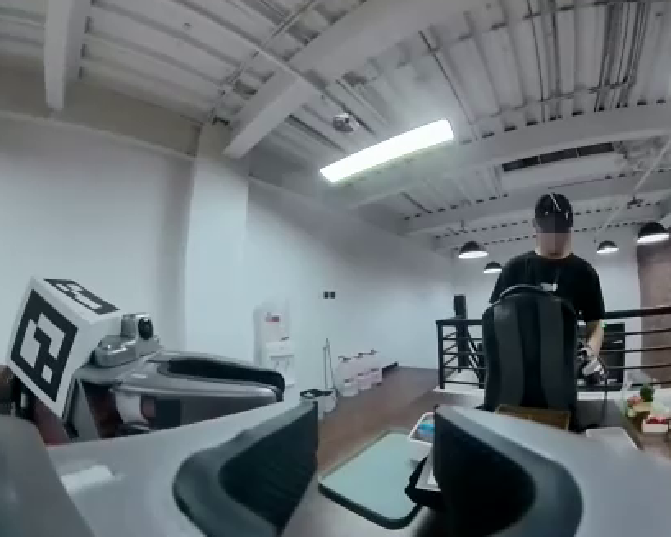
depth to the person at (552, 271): 79.3 centimetres.
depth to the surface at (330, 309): 334.0 centimetres.
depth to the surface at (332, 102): 159.3 centimetres.
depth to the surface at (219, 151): 221.8 centimetres.
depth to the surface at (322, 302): 325.9 centimetres.
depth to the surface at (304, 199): 325.3 centimetres.
